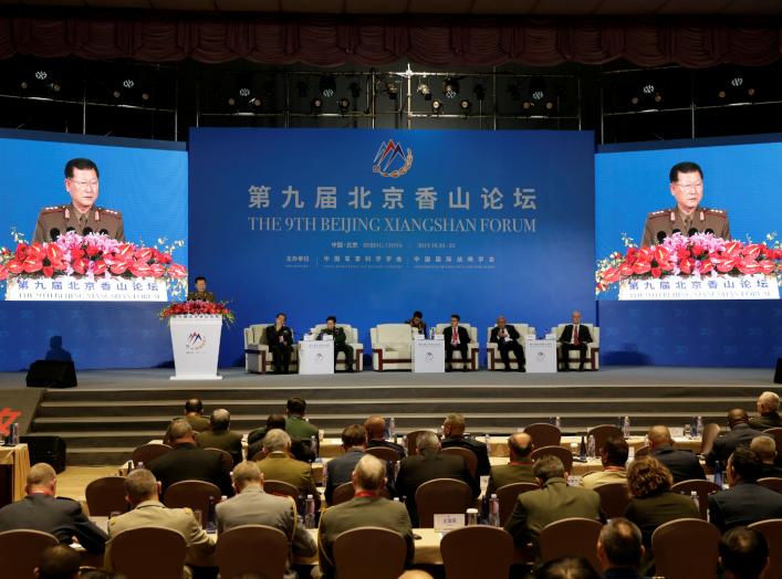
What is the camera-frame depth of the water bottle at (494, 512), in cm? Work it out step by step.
Opposite edges: (494, 494), (494, 526)
Actual size parallel to the image plane ≈ 16.9 cm
Apparent size = 526 - 494 = 32 px
Focal length ≈ 990 px
Distance = focal length × actual size / apparent size = 990 × 16.9 / 32 = 522.8 cm
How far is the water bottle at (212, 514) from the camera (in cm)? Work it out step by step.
Opposite edges: (211, 496), (211, 532)
Actual size parallel to the image plane ≈ 19.3 cm
Apparent size = 532 - 496 = 36 px
Distance = focal length × actual size / apparent size = 990 × 19.3 / 36 = 530.8 cm
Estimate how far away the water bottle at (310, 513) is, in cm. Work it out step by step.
Opposite edges: (310, 494), (310, 529)
Actual size parallel to the image plane ≈ 18.9 cm
Apparent size = 529 - 494 = 35 px
Distance = focal length × actual size / apparent size = 990 × 18.9 / 35 = 534.6 cm
